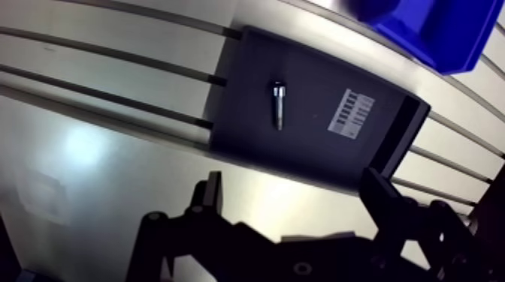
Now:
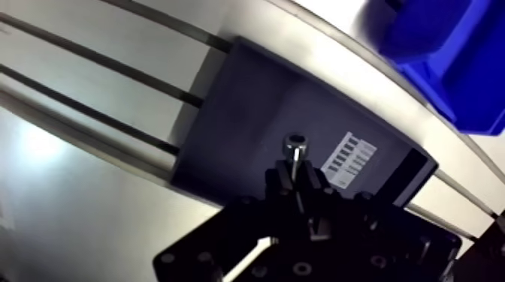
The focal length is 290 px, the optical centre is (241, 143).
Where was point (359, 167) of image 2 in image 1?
[363, 118]
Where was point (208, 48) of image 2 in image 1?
[224, 38]
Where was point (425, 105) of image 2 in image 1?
[411, 59]
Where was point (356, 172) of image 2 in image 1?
[361, 123]
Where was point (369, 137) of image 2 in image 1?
[366, 91]
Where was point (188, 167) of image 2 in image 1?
[222, 136]
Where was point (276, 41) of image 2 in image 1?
[276, 24]
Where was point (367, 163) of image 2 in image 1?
[369, 114]
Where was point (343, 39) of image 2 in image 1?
[329, 15]
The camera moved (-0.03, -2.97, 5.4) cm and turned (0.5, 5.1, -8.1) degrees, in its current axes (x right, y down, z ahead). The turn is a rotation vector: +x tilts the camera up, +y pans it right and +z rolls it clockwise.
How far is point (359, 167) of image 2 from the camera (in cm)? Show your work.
Match in image 1: (363, 118)
Lens distortion: too large to triangulate
Estimated depth ~ 24.8 cm
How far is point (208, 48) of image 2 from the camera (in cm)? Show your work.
Match in image 1: (224, 38)
Lens distortion: too large to triangulate
Estimated depth ~ 20.5 cm
